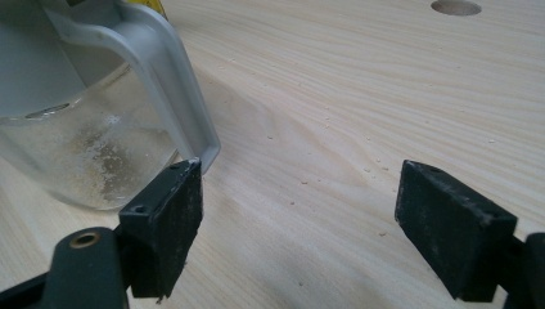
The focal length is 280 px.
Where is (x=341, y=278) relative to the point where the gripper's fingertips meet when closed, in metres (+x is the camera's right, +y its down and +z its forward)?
(0.021, 0.047, 0.007)

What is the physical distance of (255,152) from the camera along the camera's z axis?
0.173 meters

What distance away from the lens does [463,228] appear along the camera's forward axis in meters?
0.068

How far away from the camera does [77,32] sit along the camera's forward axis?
8.8 centimetres

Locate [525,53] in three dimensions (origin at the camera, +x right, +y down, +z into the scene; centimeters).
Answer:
(21.0, -8.4, 23.1)

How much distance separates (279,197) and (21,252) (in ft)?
0.428

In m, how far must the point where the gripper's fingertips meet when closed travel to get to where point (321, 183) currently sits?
0.047

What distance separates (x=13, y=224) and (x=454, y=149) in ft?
0.818

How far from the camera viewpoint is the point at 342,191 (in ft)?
0.491

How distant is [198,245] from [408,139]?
0.447 feet

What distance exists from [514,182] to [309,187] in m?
0.108

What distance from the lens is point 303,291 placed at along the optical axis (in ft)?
0.383

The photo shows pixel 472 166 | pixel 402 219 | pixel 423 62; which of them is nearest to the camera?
pixel 402 219

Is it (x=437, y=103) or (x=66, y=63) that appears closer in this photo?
(x=66, y=63)

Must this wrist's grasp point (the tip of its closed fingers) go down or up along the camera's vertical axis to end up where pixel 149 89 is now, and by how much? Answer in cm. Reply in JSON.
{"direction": "up", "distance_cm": 2.9}

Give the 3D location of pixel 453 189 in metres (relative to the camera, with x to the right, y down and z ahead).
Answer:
(0.048, 0.009, 0.074)

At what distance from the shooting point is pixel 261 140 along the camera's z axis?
7.09 inches

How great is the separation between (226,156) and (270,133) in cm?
3.3

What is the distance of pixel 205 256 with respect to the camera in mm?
130

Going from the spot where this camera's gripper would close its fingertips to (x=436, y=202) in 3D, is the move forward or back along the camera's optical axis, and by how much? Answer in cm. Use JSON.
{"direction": "back", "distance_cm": 3.5}

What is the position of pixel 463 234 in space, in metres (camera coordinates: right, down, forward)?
(0.047, 0.020, 0.068)

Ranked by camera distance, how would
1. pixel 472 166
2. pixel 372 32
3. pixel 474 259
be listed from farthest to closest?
pixel 372 32 > pixel 472 166 > pixel 474 259

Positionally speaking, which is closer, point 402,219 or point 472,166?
point 402,219

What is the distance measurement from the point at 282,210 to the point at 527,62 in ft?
0.776

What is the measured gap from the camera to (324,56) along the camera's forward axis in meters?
0.249

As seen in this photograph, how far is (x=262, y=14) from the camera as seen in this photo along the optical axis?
1.067ft

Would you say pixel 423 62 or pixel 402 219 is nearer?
pixel 402 219
